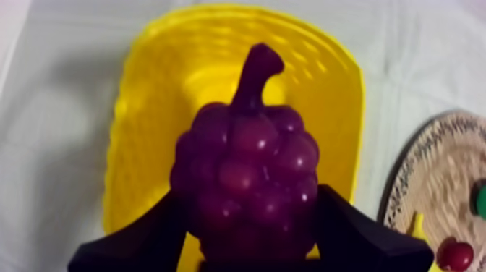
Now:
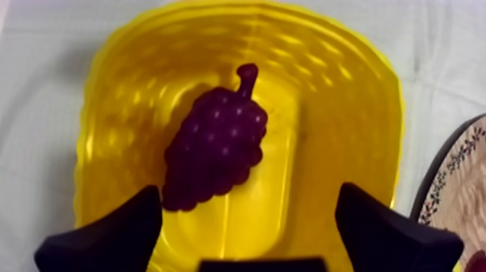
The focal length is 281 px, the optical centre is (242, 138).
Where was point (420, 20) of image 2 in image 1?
[392, 29]
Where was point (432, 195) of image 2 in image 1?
[401, 179]
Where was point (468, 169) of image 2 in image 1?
[435, 159]
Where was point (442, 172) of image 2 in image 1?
[411, 160]
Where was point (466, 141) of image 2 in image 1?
[432, 133]
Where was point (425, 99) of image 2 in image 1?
[394, 96]
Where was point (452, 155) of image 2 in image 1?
[419, 145]
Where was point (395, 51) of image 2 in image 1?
[368, 54]
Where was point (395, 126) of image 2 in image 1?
[360, 105]
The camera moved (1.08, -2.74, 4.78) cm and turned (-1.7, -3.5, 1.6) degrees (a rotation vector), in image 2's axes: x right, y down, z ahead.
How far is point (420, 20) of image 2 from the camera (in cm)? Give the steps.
Same point in image 1: (392, 29)
Lens distortion: too large to triangulate
Estimated depth ≈ 26.7 cm
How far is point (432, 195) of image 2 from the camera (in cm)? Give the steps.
Same point in image 1: (401, 179)
Lens distortion: too large to triangulate
Estimated depth ≈ 25.6 cm
